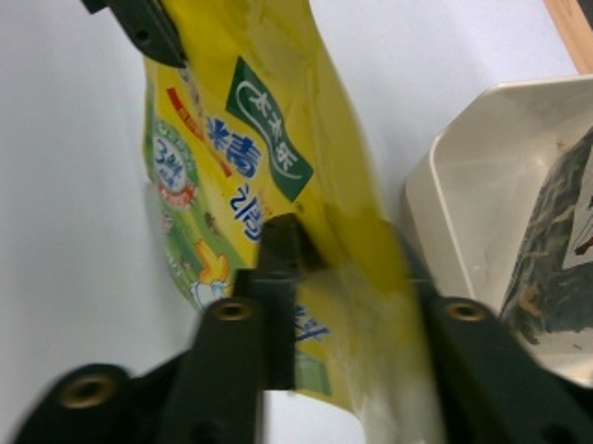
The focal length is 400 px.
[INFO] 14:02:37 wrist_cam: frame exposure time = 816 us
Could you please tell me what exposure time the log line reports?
The log reports an exposure time of 816 us.
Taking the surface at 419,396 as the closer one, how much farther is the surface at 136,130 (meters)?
0.195 m
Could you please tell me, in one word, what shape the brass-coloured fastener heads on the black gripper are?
Round
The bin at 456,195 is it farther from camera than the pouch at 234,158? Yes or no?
yes
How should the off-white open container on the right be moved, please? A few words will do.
Keep it level and lift gently
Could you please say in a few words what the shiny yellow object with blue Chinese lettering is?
A plastic food packet
